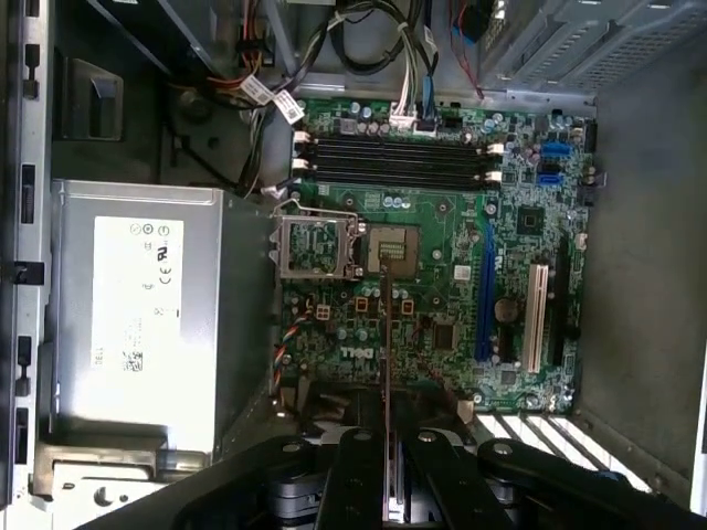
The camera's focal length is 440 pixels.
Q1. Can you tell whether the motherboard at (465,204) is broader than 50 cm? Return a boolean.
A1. false

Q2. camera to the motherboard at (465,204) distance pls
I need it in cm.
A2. 35.0 cm

